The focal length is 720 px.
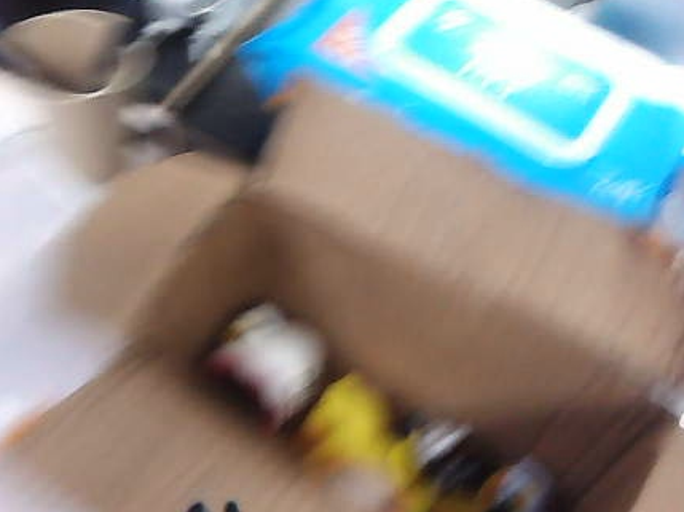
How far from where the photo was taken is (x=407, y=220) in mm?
318

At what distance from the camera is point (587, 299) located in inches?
11.90

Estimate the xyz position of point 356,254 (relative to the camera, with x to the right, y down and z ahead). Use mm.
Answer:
(6, -1, 332)

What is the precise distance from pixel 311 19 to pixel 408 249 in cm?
12.9

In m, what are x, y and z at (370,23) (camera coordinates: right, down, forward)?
(0.014, -0.115, 0.357)

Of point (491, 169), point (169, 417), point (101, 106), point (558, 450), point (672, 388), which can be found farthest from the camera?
point (101, 106)

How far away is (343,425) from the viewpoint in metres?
0.375

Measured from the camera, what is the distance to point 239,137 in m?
0.363

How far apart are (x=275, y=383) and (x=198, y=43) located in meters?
0.242

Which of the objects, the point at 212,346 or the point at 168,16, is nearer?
the point at 212,346

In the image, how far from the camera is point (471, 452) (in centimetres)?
38.2

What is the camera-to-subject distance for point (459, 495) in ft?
1.202

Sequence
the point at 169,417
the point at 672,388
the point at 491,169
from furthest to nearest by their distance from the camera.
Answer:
the point at 491,169 → the point at 672,388 → the point at 169,417

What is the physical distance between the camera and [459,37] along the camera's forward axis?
1.175 feet

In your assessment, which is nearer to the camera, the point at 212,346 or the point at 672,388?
the point at 672,388

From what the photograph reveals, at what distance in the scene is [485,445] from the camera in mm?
384

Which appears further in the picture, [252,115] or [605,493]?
[252,115]

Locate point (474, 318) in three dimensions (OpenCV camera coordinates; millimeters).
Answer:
(57, 27, 323)

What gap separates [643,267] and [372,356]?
140mm

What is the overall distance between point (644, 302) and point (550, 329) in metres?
0.038

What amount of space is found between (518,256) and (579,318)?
0.034 metres

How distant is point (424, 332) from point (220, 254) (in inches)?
4.05

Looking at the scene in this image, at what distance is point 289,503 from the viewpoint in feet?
0.828
